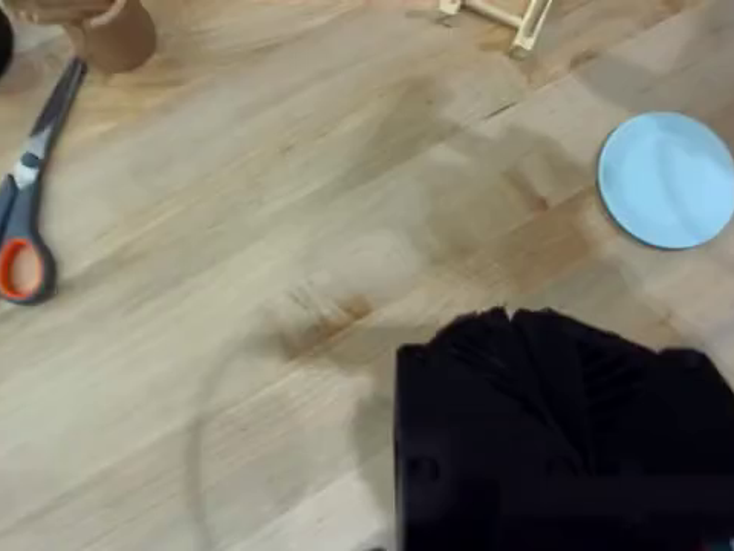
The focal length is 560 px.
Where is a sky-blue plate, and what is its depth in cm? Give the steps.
Position in the image: (670, 178)
Edge pixels: (667, 112), (667, 248)
Span in the image = 248 - 112 = 136 px
Real span ≈ 11.5 cm
Distance = focal length × real span / span in the image = 560 × 11.5 / 136 = 47.4 cm
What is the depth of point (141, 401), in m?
0.404
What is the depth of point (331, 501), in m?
0.398
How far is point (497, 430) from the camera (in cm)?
13.8
